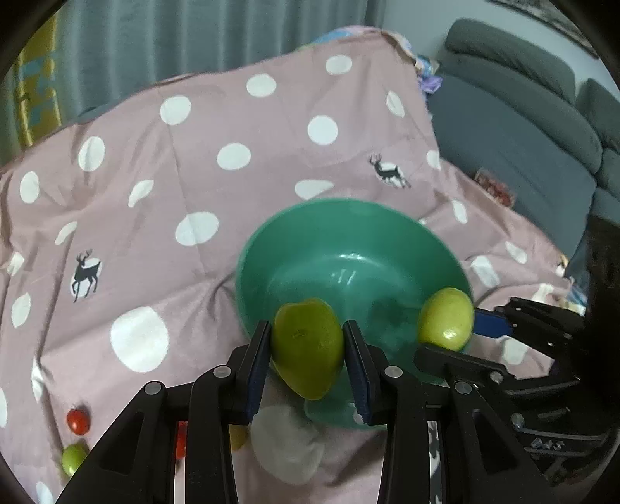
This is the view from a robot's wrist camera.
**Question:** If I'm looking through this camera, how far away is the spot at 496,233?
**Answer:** The spot at 496,233 is at a depth of 42.9 centimetres.

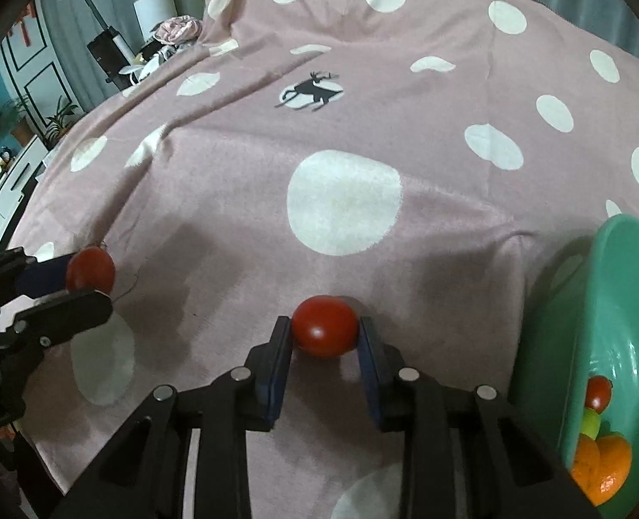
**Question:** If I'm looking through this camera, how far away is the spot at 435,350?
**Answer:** The spot at 435,350 is at a depth of 10.9 centimetres.

